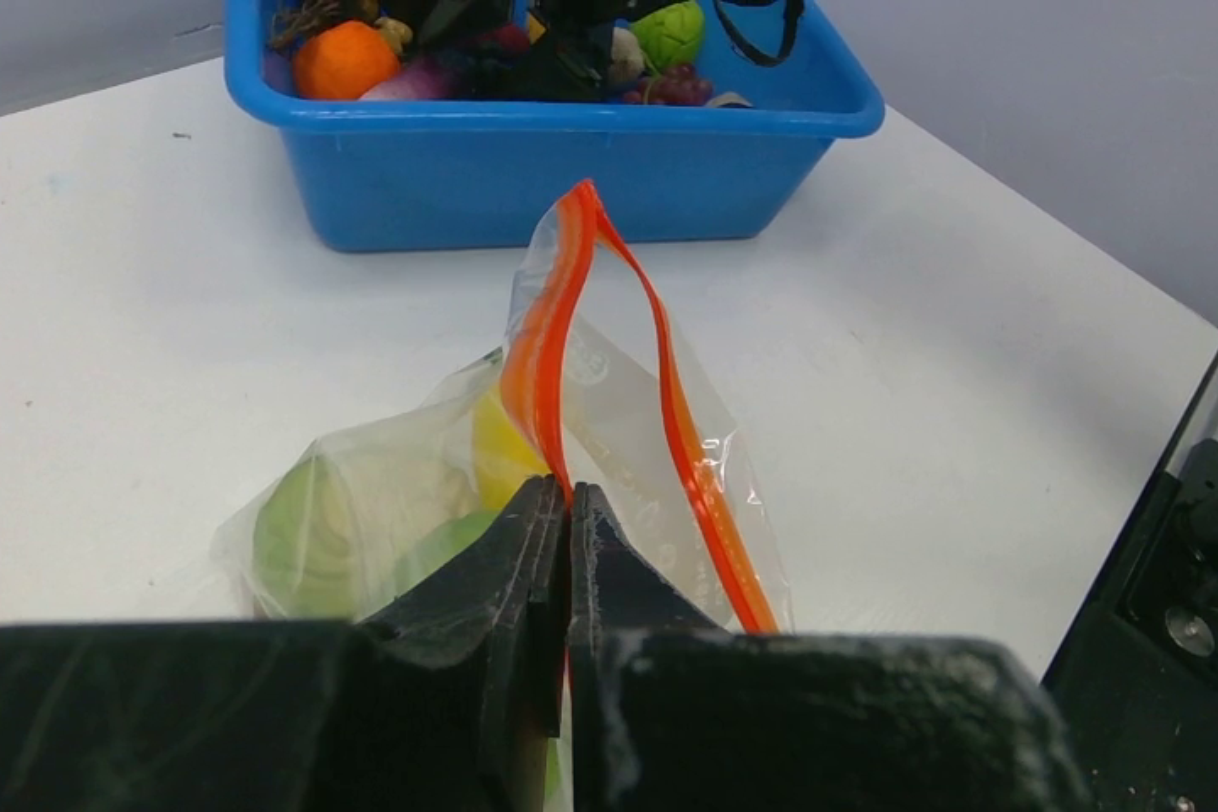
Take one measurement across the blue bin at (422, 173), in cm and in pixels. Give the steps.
Actual span ≈ 35.5 cm
Opposite edges: (274, 126), (878, 126)
Apparent span = 878 - 274 = 604 px
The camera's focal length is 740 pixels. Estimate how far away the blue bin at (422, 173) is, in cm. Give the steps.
Depth = focal length · actual span / apparent span = 740 · 35.5 / 604 = 43.5 cm
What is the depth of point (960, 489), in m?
0.470
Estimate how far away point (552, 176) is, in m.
0.443
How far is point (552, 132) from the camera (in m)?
0.407
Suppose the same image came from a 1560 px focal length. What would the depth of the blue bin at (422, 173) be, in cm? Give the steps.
Depth = focal length · actual span / apparent span = 1560 · 35.5 / 604 = 91.7 cm
